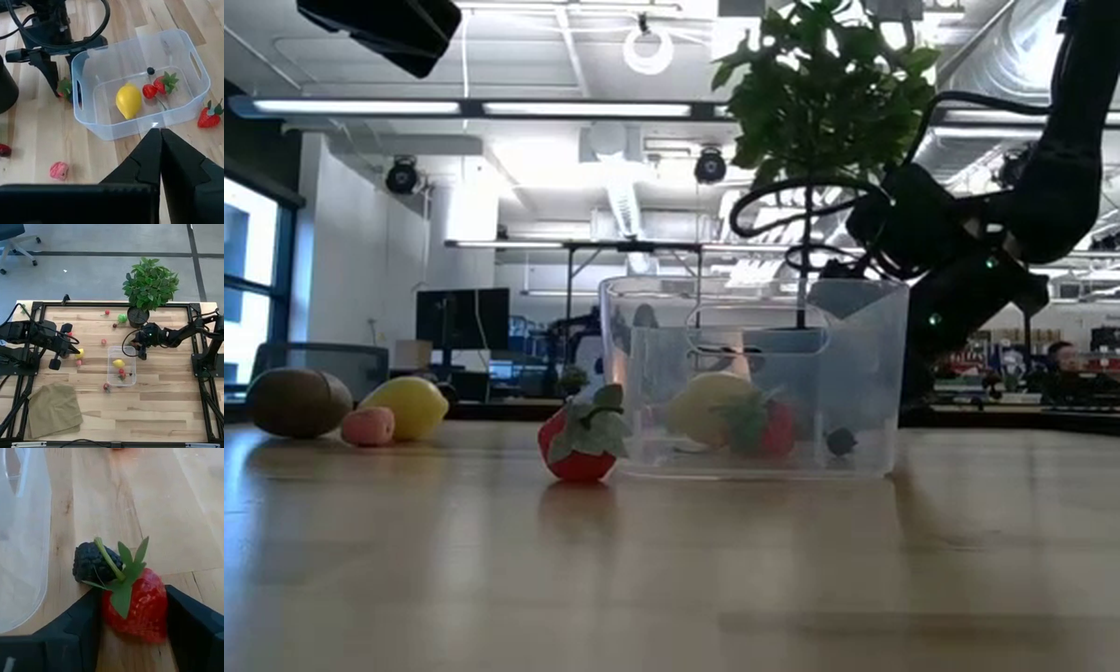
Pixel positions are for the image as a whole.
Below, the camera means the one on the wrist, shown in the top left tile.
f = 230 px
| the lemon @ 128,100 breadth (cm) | 4.4 |
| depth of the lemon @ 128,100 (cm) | 35.8 |
